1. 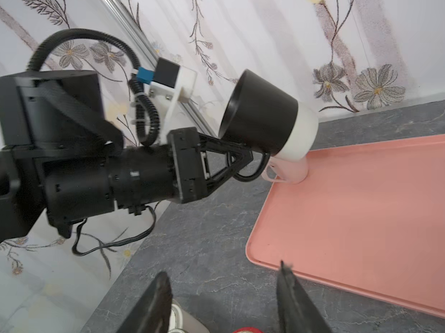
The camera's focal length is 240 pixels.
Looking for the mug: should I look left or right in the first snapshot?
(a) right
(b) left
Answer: (a) right
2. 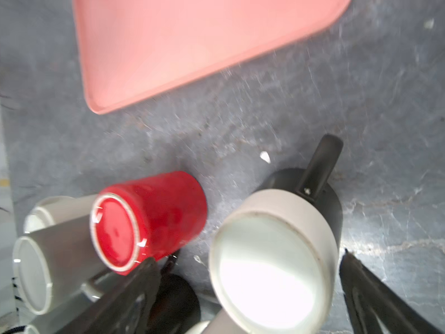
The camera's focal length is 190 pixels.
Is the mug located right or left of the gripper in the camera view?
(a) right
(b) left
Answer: (b) left
